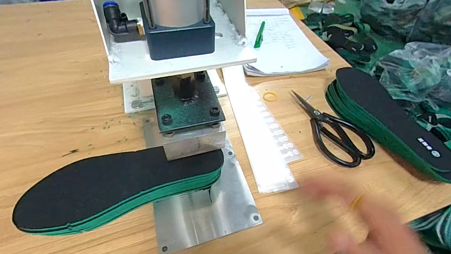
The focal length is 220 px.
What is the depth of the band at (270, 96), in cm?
48.0
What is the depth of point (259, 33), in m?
0.619
